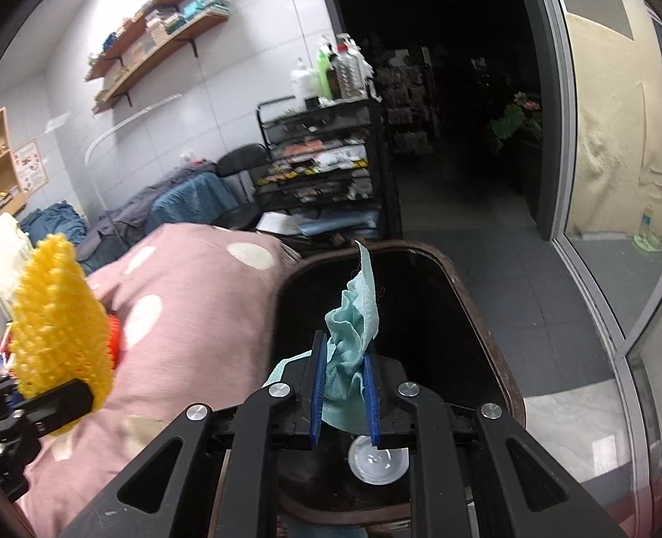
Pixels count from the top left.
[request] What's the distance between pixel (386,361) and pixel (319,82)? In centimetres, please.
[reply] ~90.7 cm
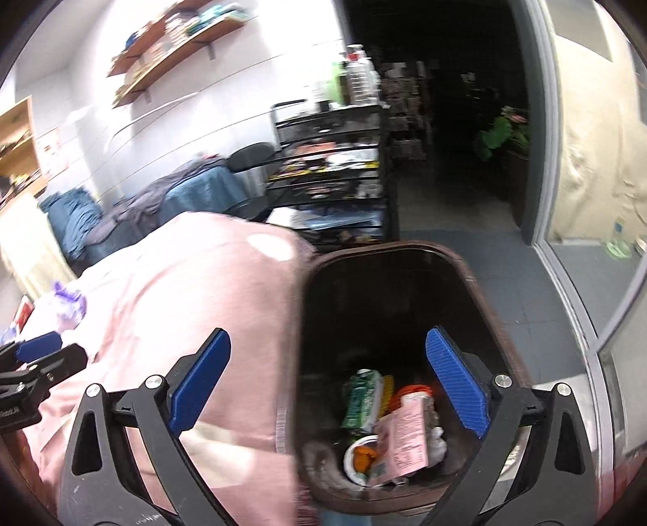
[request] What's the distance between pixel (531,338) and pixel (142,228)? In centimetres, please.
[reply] ~173.9 cm
